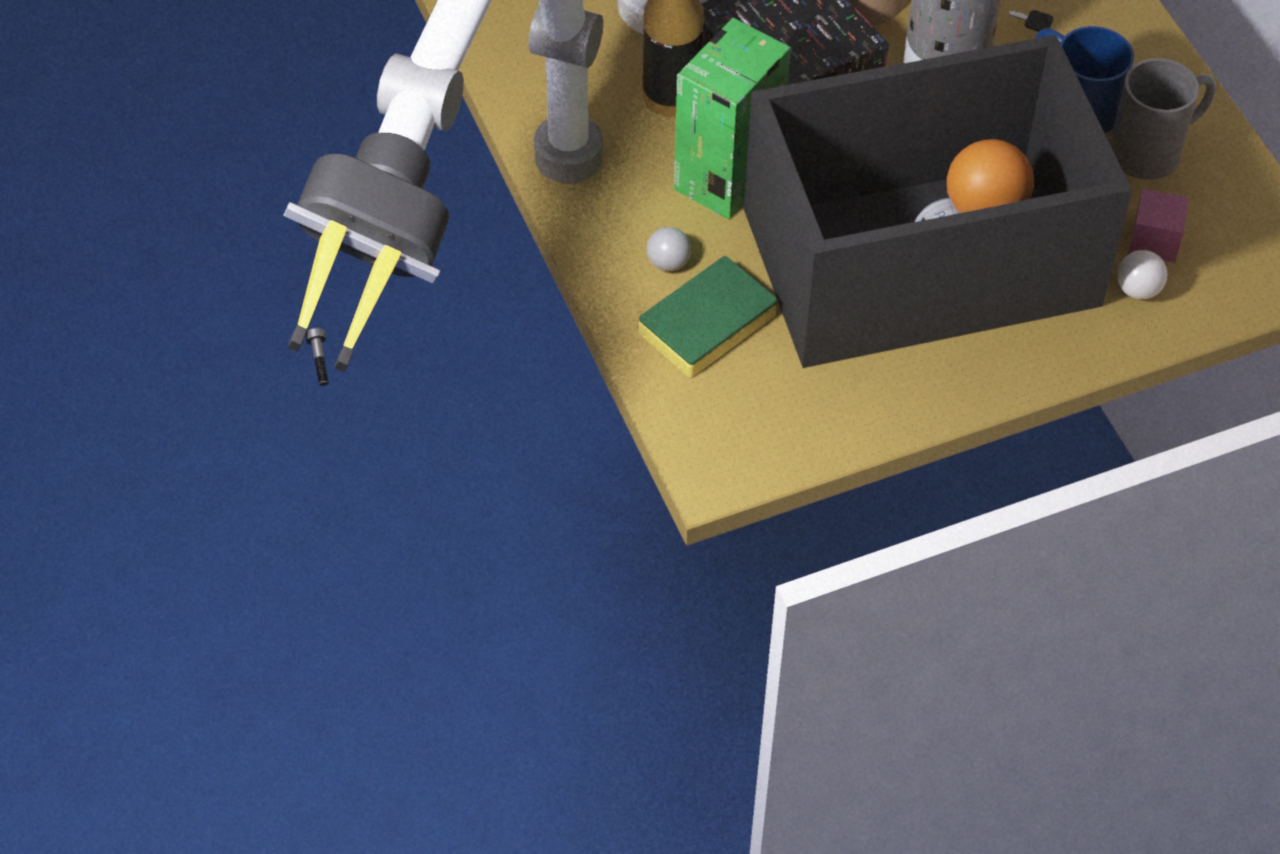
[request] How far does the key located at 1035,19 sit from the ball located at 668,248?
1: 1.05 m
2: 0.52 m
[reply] 2
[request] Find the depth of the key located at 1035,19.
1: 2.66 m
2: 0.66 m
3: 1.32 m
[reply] 1
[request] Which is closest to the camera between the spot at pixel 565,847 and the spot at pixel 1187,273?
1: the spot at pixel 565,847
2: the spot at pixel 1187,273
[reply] 2
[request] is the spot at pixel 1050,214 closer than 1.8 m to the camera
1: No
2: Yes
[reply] 1
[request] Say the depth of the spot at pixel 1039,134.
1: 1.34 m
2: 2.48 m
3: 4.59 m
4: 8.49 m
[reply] 2
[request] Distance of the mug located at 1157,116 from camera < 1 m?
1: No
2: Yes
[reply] 1
